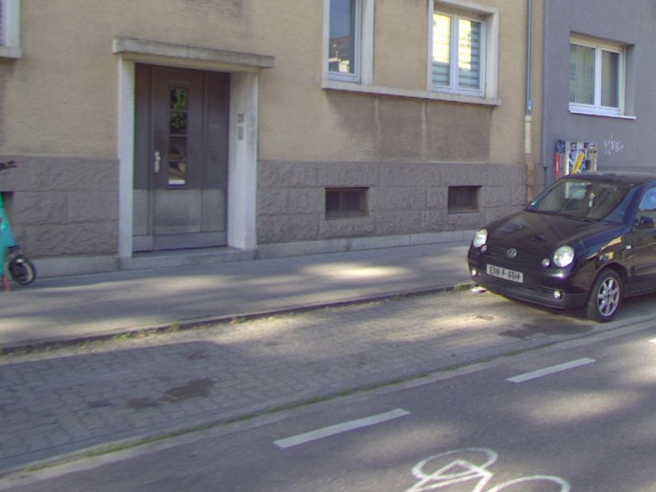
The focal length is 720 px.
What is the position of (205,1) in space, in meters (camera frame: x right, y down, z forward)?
(-1.51, -2.90, 8.82)

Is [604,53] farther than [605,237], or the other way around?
[604,53]

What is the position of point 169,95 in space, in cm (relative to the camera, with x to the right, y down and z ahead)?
(-196, -182, 907)

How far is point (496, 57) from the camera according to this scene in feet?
38.7

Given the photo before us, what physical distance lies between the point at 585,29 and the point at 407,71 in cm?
462

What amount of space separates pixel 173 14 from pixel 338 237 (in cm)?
362

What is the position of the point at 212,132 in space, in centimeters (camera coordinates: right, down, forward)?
(-149, -144, 949)

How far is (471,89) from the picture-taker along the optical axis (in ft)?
38.8

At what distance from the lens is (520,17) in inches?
476

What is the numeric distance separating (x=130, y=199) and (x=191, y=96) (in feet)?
5.15

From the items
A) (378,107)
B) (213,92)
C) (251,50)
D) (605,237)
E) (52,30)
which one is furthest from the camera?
(378,107)

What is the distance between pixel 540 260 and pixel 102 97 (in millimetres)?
5149

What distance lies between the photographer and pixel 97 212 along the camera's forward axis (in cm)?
836

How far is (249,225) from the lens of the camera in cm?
947

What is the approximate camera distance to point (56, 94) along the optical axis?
8.04m

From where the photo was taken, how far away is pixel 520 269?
7.12 metres

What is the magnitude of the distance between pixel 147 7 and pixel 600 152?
9.12 meters

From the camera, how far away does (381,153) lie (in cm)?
1063

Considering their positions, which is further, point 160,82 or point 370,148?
point 370,148

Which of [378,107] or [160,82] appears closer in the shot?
[160,82]

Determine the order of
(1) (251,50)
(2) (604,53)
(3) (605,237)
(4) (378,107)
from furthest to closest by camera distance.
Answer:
1. (2) (604,53)
2. (4) (378,107)
3. (1) (251,50)
4. (3) (605,237)

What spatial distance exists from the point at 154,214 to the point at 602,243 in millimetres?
5336

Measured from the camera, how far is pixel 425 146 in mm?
11120
